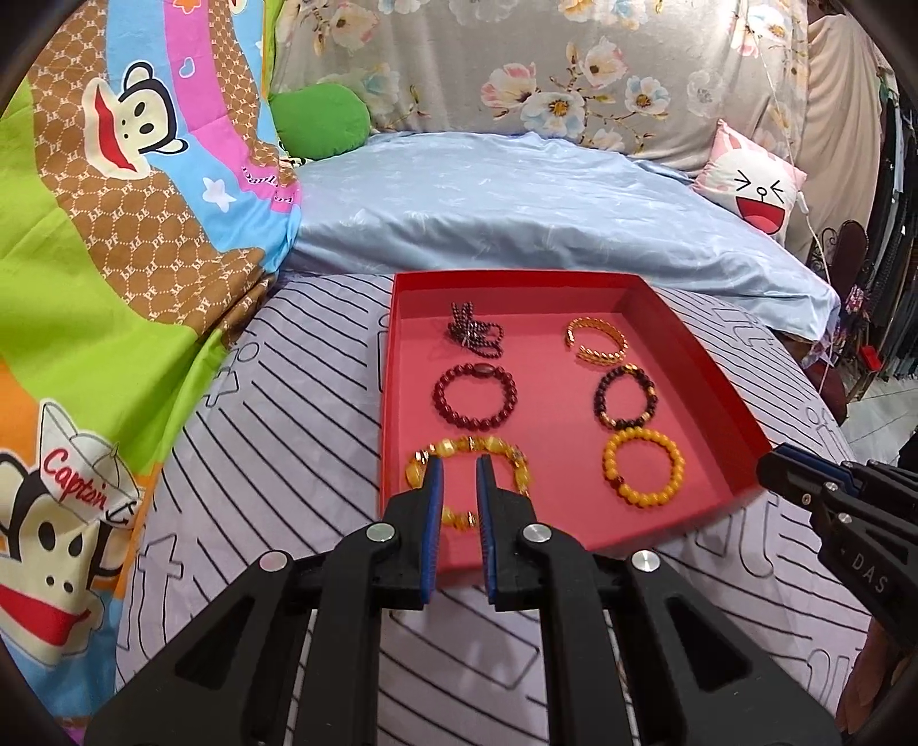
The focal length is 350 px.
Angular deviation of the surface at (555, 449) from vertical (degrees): 89°
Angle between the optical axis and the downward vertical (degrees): 46°
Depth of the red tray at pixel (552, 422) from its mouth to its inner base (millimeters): 44 millimetres
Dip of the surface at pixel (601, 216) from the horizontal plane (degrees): 1°
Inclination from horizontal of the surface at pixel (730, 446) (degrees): 87°
